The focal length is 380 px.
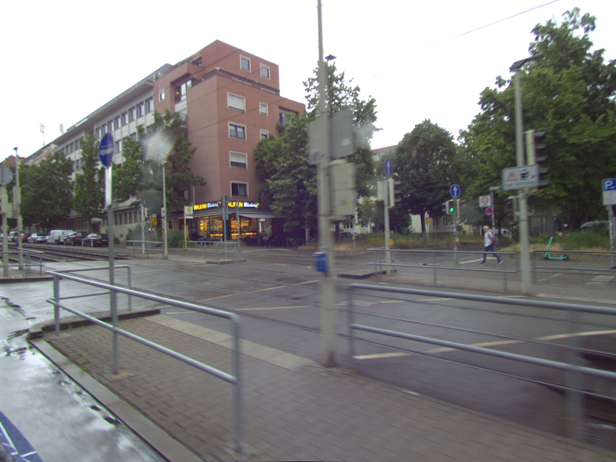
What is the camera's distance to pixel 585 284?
1056 centimetres

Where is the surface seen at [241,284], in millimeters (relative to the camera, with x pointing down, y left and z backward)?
(1504, 1925, -11057)

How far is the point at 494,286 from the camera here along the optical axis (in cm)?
969

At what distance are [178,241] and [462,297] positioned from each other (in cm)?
2874

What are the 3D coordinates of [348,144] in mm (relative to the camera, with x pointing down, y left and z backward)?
(-902, -434, -4109)

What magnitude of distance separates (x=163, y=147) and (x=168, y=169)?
2.59m

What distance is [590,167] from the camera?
68.6 ft

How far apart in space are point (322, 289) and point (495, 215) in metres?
15.3

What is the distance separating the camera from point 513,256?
2054cm

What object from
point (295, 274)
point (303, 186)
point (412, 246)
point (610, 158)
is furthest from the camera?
point (412, 246)

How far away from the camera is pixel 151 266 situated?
17.4 metres

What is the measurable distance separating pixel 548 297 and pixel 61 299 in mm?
10919

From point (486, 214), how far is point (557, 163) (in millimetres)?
4569

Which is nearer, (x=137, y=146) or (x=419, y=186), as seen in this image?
(x=137, y=146)

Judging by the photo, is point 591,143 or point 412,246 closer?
point 591,143

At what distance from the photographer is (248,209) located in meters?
36.1

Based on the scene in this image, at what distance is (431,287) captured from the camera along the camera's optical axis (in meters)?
10.1

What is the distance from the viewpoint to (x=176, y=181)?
3608 centimetres

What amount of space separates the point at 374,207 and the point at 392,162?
9001 mm

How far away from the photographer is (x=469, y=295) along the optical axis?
8490 millimetres

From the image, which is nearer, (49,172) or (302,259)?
(302,259)

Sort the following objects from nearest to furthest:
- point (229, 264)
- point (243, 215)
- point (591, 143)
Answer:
point (229, 264)
point (591, 143)
point (243, 215)

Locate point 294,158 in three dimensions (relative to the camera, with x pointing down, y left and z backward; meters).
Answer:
(-5.28, 1.05, -28.72)
